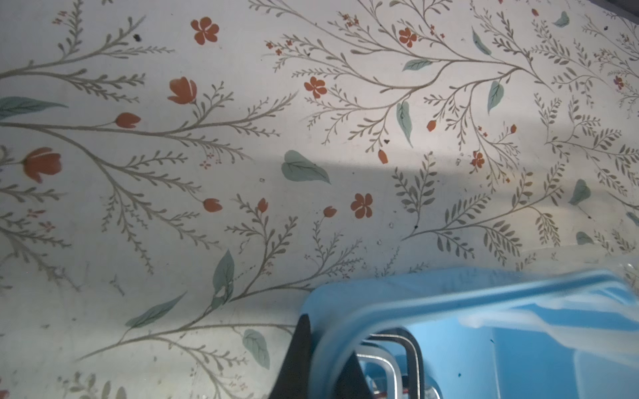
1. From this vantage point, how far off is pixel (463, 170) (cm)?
17.5
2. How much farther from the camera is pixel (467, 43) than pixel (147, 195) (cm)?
7.2
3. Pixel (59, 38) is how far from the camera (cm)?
11.9
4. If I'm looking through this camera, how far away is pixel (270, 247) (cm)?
13.3
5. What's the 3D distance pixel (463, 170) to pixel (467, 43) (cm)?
10.7
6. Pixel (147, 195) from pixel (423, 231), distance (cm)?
17.3
